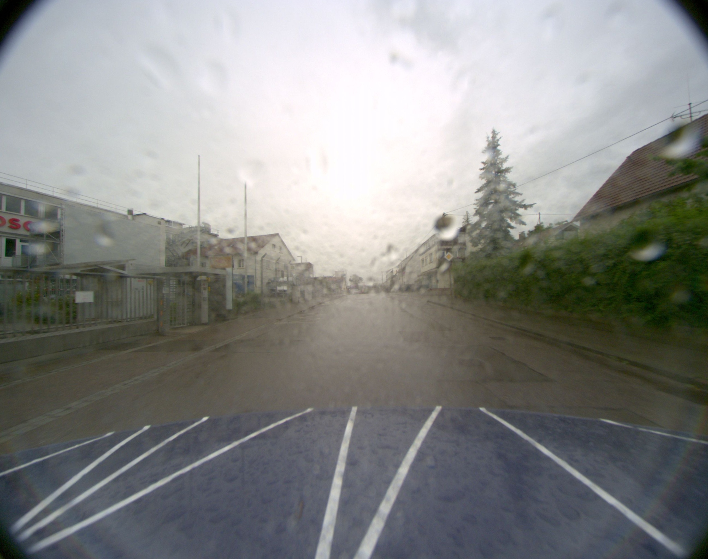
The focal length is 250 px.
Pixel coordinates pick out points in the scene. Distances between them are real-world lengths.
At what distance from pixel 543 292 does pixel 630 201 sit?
11.0m

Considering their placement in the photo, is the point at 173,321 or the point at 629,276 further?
the point at 173,321

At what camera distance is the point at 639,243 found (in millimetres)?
5789

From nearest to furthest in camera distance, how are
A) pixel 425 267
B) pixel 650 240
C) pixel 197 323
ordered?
pixel 650 240
pixel 197 323
pixel 425 267

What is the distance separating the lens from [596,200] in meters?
17.1

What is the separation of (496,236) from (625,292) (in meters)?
10.2

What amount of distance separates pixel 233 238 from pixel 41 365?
145ft

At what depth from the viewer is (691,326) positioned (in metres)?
5.02

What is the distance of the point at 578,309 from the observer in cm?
783

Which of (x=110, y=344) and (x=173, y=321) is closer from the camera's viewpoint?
(x=110, y=344)

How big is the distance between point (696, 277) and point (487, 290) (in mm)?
8450

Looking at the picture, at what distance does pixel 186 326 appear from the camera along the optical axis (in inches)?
396

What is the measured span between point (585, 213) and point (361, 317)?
17.6m

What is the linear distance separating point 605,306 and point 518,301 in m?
3.88

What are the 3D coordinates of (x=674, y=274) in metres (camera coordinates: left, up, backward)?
(-6.56, 0.16, -5.11)

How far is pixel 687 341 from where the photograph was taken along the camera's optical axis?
510 cm

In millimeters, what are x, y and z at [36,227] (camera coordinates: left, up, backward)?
(33977, 5861, -26510)

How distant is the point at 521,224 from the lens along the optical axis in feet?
53.0

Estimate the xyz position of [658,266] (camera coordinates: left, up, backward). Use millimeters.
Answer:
(-6590, 341, -5401)

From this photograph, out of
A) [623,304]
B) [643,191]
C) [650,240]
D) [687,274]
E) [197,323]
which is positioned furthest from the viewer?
[643,191]

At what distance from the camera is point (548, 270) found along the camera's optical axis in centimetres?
860

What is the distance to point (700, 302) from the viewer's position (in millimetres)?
4866

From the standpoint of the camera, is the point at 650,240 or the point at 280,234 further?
the point at 280,234
